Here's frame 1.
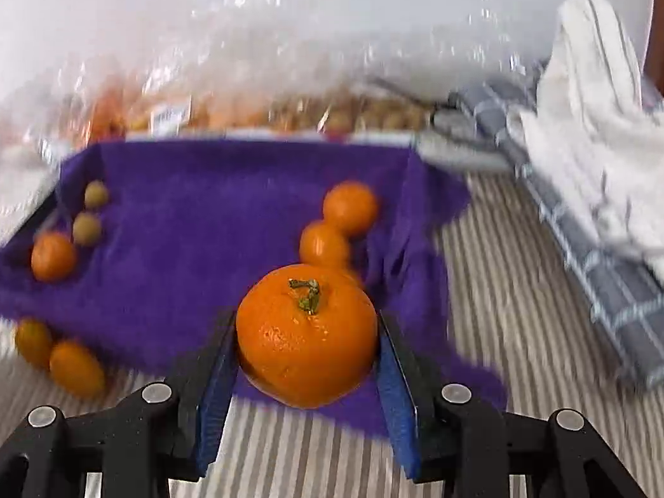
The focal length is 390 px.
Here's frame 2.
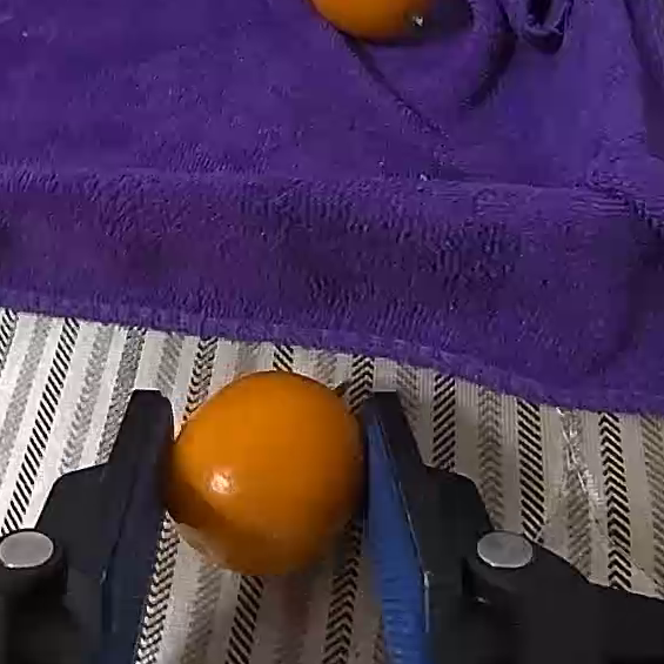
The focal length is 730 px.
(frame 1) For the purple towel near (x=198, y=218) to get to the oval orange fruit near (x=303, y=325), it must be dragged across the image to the right.
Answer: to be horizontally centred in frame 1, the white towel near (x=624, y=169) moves left.
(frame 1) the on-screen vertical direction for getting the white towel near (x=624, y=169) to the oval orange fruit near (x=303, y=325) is down
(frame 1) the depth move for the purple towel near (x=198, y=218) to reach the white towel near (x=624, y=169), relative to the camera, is closer
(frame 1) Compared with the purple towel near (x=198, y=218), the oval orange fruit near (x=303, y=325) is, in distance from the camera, closer.
